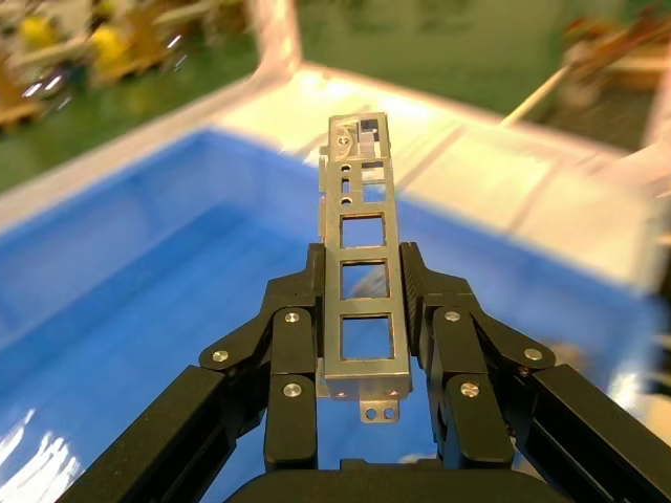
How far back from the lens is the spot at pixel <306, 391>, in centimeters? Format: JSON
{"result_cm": 9.7}

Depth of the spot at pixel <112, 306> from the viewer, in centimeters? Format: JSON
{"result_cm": 34.0}

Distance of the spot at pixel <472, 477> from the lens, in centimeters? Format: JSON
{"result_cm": 7.2}

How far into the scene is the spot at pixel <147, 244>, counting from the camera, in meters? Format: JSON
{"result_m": 0.384}

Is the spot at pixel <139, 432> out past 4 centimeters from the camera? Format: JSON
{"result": true}

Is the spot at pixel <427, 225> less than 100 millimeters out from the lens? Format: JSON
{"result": false}

